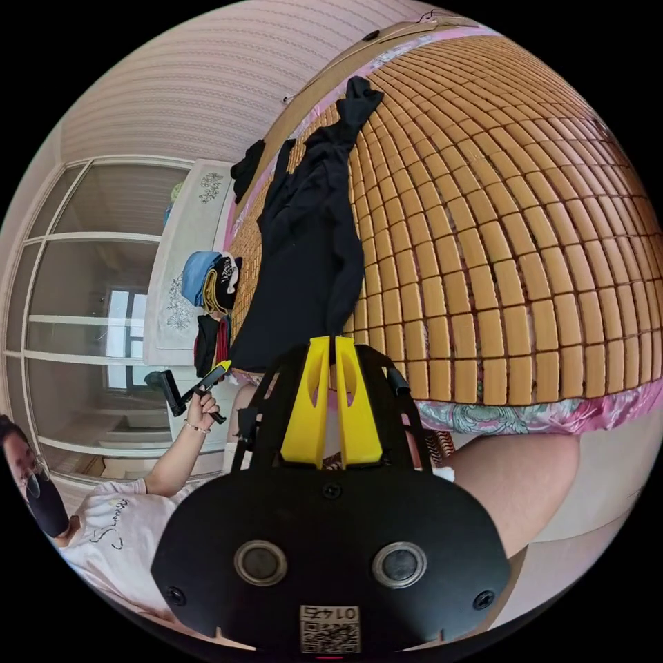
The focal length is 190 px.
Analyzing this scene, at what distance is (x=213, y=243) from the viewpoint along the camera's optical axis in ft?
3.557

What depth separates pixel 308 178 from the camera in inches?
12.24

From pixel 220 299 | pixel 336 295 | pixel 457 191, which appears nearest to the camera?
pixel 457 191

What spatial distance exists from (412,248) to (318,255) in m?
0.158

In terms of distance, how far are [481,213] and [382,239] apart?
0.361 feet

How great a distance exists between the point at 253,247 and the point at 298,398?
67.5 cm

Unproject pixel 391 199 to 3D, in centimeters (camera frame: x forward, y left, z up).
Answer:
(18.8, -6.7, 16.1)

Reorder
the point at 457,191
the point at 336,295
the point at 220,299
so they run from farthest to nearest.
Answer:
the point at 220,299 → the point at 336,295 → the point at 457,191

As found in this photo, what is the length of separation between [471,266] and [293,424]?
168mm

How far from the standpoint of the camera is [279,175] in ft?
1.539

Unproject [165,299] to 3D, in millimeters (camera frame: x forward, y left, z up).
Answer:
(891, 1014, 231)

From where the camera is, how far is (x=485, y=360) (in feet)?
0.396

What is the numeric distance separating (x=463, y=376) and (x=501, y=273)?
0.286 feet

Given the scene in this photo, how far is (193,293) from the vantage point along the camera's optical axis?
66.4cm

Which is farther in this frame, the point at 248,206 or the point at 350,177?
the point at 248,206

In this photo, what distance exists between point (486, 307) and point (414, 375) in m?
0.086

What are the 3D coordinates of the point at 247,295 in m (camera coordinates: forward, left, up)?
(0.578, 0.277, 0.134)

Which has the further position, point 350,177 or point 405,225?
point 350,177

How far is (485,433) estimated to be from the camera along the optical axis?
0.444 ft

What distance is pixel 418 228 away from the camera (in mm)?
165

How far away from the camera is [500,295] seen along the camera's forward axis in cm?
11.2

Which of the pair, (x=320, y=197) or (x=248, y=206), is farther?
(x=248, y=206)

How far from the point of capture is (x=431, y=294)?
0.517ft
